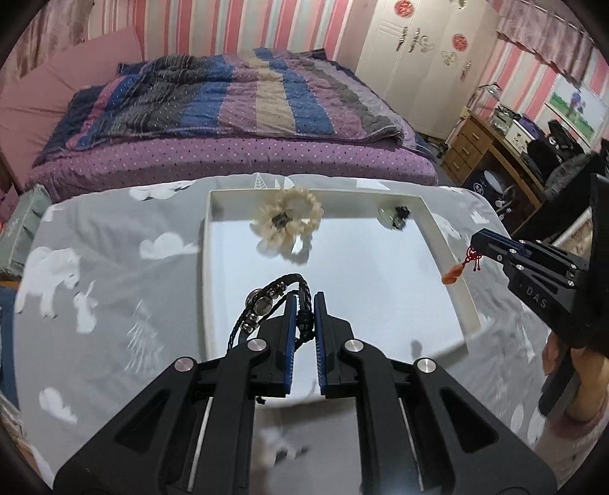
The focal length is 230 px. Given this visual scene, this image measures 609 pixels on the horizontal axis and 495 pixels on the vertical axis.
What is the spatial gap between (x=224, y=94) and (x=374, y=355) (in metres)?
1.26

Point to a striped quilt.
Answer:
(236, 99)

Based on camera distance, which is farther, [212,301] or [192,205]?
[192,205]

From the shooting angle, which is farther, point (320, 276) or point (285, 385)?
point (320, 276)

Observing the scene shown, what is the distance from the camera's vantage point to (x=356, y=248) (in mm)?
304

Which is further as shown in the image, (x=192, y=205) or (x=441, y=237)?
(x=441, y=237)

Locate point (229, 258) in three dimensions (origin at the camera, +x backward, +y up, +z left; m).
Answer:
(-0.257, -0.018, 0.084)

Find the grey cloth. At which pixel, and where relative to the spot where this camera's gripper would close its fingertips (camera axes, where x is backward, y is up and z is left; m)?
[114,286], offset (-0.070, -0.014, 0.216)

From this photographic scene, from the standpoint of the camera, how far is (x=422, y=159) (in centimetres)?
102.7

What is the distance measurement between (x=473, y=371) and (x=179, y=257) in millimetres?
418

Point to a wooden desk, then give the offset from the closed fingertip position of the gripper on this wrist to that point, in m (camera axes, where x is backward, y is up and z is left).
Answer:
(491, 152), offset (-1.365, 0.846, -1.685)

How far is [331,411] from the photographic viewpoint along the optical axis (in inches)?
7.35

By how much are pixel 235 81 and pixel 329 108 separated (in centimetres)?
59.4

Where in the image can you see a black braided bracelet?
(267, 301)

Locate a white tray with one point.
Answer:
[449,248]

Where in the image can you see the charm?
(463,265)

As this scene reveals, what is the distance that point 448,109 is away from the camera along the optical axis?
2071mm

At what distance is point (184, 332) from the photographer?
20.0 cm

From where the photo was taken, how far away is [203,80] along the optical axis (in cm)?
104.3

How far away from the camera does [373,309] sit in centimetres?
26.0

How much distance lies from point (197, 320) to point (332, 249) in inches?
7.09

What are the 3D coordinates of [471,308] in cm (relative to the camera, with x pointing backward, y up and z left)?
(-25.7, -9.1, -23.3)

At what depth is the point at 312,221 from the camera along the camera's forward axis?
10.64 inches
